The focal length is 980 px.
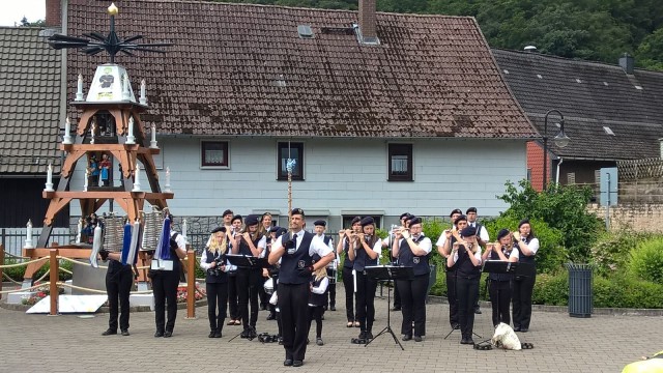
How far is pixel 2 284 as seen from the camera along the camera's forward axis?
81.3 feet

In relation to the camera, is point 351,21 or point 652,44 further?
point 652,44

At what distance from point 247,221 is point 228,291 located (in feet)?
4.61

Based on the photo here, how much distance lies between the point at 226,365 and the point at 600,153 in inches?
1441

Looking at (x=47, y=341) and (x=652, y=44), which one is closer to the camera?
(x=47, y=341)

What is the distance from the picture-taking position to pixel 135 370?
12.7 meters

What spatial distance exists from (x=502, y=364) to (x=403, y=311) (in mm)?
2773

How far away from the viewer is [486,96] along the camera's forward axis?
114 feet

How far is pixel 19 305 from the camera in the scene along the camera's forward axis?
805 inches

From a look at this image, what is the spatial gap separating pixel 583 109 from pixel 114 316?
1510 inches

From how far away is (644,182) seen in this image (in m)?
33.5

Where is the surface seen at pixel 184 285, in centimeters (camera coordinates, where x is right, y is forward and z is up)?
(-327, 2194, -220)

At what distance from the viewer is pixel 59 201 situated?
21344 millimetres

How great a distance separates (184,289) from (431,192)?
14.1 meters

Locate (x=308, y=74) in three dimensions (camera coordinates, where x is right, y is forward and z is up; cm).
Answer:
(-81, 3403, 388)

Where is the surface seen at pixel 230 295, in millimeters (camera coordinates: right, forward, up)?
(-1755, 17109, -1899)

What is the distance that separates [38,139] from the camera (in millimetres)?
32281

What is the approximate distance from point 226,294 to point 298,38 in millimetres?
20063

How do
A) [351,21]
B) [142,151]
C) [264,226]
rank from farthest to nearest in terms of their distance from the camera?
[351,21] → [142,151] → [264,226]

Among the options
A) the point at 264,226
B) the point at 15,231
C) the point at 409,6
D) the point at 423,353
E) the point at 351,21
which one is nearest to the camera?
the point at 423,353

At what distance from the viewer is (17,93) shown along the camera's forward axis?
33.9 meters

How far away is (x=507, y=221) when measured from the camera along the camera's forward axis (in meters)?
24.4

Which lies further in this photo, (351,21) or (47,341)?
(351,21)
